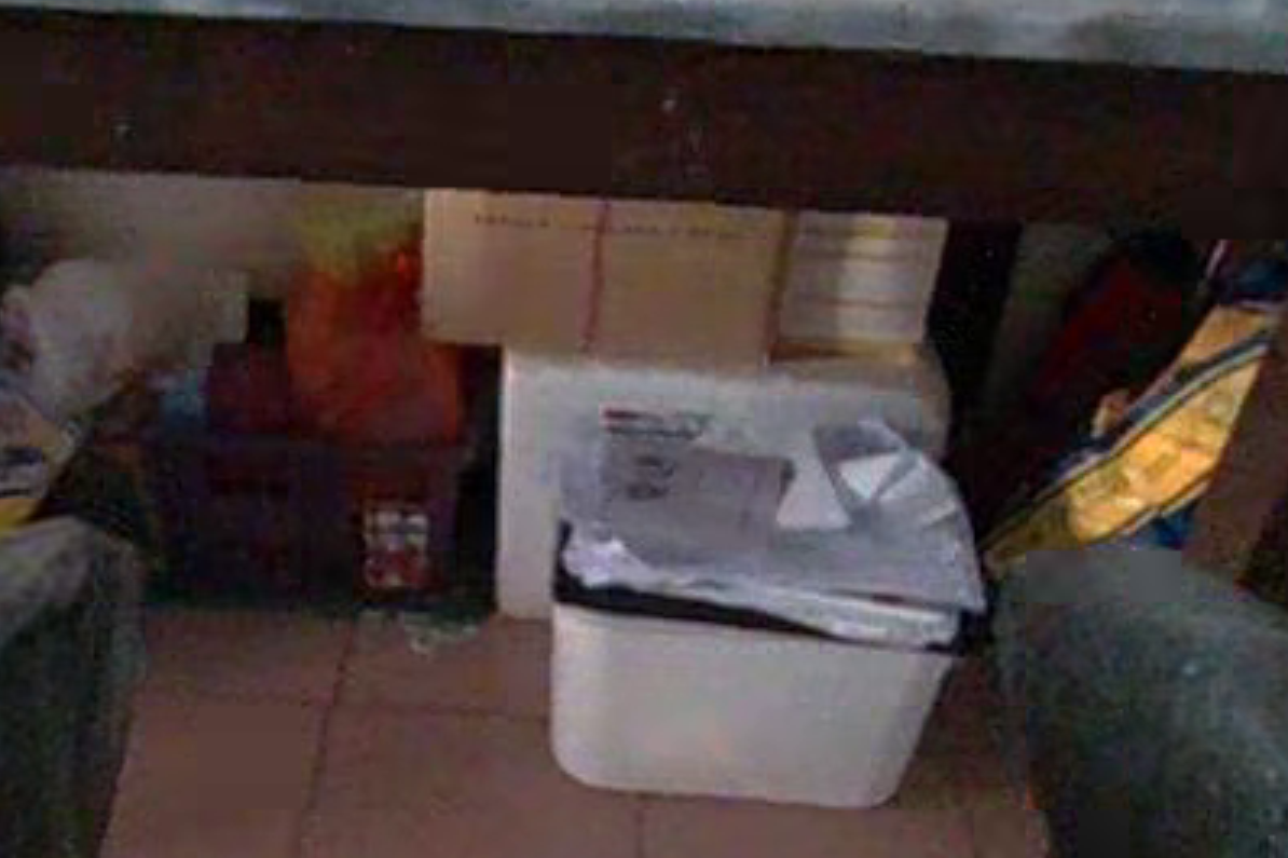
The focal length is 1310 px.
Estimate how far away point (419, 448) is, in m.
1.19
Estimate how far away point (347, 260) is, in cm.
113.4
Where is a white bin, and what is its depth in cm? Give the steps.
Pixel: (661, 704)
Edges: (553, 691), (916, 738)
Apparent size = sqrt((916 - 553)^2 + (738 - 691)^2) = 366 px
Actual size: about 28.6 cm
Distance = focal length * actual size / apparent size = 1310 * 28.6 / 366 = 102.4 cm
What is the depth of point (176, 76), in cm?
55.3
